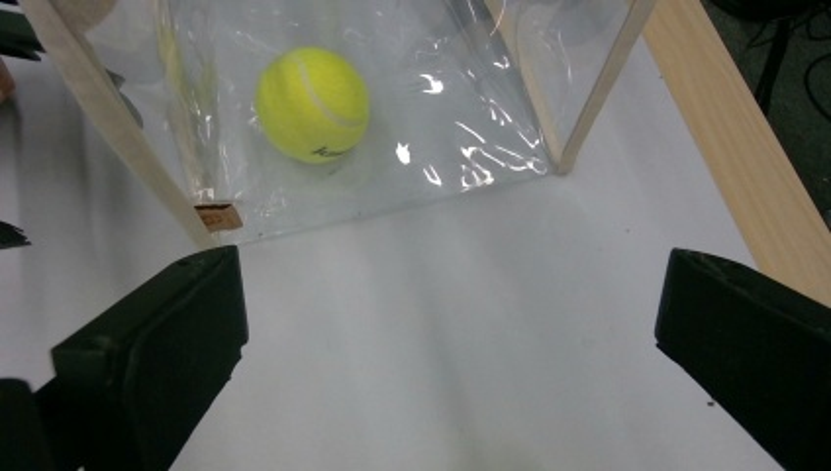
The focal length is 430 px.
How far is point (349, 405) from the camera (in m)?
0.245
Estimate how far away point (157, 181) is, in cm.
17.5
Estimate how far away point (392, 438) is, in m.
0.242
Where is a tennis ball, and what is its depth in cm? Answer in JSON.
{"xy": [312, 95], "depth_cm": 23.2}
